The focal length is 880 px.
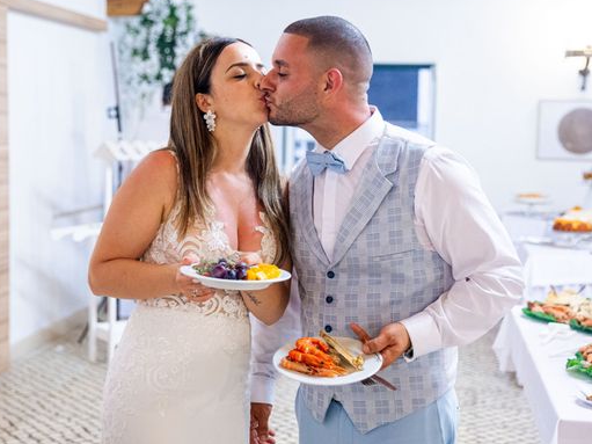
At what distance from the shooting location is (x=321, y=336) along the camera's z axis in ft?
6.44

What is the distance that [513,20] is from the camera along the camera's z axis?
342 inches

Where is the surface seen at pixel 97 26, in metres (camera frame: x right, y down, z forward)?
(-1.63, -1.61, 7.20)

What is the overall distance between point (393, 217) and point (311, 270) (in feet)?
0.82

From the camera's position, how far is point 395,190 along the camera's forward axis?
6.53 feet

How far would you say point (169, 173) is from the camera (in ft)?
7.11

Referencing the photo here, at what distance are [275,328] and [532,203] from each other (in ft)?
19.0

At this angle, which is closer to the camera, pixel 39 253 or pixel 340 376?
pixel 340 376

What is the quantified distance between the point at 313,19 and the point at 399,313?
0.71 metres

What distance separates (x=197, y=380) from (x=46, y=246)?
183 inches

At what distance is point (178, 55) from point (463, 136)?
3079mm

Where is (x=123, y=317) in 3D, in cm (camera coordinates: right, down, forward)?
(-137, 75, 692)

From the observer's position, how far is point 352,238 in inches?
78.1

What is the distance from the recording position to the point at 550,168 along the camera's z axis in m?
8.79

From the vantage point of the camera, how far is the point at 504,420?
16.2ft

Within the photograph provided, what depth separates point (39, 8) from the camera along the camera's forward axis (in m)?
6.09

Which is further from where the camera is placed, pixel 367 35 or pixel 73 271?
pixel 367 35

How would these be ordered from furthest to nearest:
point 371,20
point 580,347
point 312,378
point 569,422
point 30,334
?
point 371,20, point 30,334, point 580,347, point 569,422, point 312,378

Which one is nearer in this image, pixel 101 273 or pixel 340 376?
pixel 340 376

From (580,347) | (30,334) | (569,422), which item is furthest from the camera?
(30,334)

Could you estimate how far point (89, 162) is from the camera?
23.7 feet

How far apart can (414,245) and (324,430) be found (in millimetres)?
492

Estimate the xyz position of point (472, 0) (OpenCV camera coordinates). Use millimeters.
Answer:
(1745, -2194, 8727)
